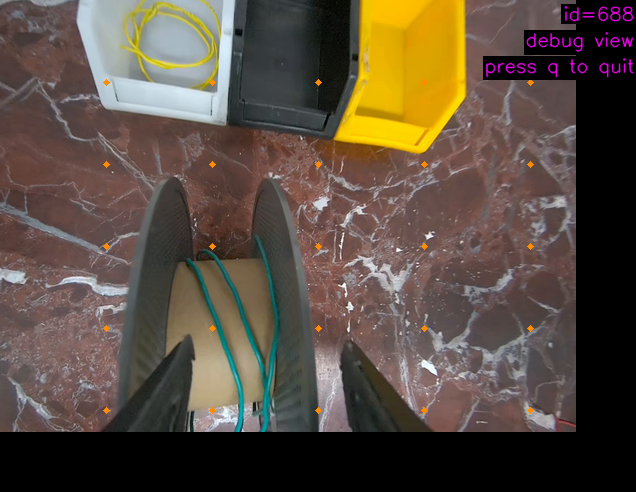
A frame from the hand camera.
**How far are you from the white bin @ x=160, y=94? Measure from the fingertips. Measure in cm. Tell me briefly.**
Measured at the fingertips, my distance to the white bin @ x=160, y=94 is 23.8 centimetres.

